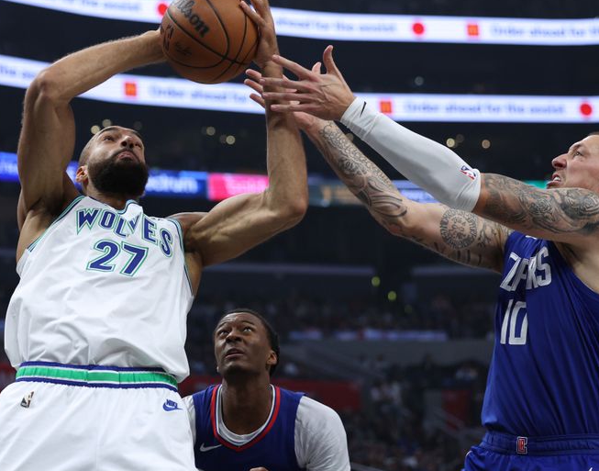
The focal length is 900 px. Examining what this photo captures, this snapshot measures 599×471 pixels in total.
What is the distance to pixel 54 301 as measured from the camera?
327 centimetres

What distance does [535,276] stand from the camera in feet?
11.8

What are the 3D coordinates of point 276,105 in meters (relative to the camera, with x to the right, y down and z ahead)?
(-0.09, -0.54, 3.71)

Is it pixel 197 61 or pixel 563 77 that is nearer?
pixel 197 61

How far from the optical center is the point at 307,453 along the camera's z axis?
4454 millimetres

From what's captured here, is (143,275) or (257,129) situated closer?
(143,275)

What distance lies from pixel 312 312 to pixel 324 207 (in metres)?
4.89

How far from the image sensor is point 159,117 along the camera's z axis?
28.8 metres

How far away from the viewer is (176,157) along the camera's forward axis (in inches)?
1128

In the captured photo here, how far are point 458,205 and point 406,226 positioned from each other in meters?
0.61

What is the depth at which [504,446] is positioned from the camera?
341cm

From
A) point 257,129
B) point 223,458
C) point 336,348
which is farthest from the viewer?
point 257,129

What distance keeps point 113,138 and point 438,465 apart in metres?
13.8

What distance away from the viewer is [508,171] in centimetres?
3005

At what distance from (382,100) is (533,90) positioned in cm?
605

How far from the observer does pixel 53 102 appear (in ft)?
11.4

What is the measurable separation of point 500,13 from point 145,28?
11894mm

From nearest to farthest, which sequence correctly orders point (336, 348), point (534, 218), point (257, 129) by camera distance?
point (534, 218) < point (336, 348) < point (257, 129)

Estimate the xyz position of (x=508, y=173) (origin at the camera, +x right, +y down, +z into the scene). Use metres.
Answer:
(6.89, -2.05, 29.67)

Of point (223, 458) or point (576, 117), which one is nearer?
point (223, 458)

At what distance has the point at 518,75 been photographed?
1207 inches

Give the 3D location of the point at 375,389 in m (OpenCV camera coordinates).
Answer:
(1.76, 3.56, 20.78)

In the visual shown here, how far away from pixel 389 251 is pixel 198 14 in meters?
27.6
